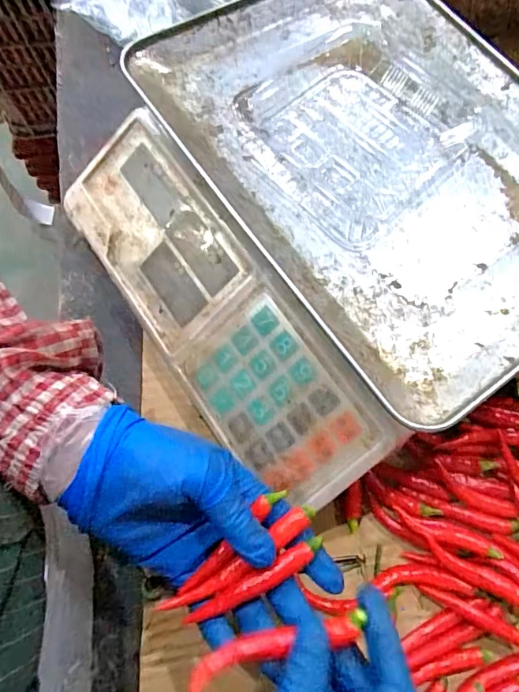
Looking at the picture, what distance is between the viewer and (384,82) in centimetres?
33.4

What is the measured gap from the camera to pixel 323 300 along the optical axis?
27.2 cm

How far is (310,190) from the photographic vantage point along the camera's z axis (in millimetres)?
306

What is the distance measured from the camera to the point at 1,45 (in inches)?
38.06

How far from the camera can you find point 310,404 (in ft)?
0.982

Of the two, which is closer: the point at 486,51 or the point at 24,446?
the point at 24,446

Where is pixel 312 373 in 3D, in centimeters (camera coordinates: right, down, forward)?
(3.5, 1.7, 29.8)

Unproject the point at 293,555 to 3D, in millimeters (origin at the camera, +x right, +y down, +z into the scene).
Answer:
(19, 110, 253)

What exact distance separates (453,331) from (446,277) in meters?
0.036

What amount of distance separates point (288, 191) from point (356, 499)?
21.3 cm

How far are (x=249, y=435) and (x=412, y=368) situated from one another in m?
0.120

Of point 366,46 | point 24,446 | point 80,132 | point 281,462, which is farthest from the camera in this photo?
point 80,132

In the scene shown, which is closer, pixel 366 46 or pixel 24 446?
pixel 24 446

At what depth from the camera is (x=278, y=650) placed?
22.1 cm

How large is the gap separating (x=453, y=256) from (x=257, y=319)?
134 mm

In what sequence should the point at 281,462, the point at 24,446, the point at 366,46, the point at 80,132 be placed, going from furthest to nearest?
the point at 80,132, the point at 366,46, the point at 281,462, the point at 24,446

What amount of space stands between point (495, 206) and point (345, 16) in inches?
7.94

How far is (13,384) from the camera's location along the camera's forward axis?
0.246 meters

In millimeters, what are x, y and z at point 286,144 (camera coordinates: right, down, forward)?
(20, -138, 318)

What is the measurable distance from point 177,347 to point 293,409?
0.101 m

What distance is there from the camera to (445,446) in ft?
1.086

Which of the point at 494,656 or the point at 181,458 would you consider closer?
the point at 181,458

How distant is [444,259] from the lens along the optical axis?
28.5cm
